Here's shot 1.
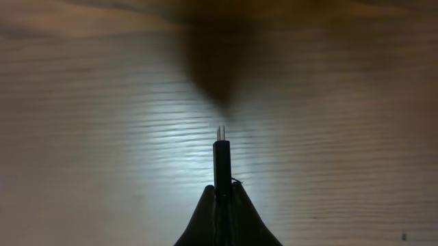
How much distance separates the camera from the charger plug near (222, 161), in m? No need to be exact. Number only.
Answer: 0.09
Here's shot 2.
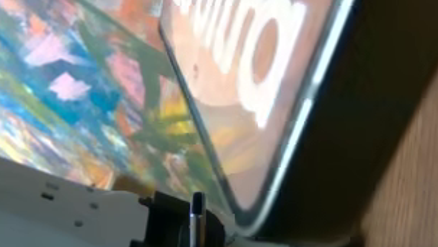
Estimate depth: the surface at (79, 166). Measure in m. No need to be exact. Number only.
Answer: 1.62
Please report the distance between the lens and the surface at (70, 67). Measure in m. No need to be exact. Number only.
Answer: 1.18
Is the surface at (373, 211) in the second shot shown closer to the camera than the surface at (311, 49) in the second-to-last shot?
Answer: no
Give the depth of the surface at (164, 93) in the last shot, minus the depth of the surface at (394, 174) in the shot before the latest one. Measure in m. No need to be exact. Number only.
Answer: 1.01
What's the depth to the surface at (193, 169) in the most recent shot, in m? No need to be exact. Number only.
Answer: 1.40
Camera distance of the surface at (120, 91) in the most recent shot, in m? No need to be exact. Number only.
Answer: 1.19
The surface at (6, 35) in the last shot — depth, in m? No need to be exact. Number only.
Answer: 1.15
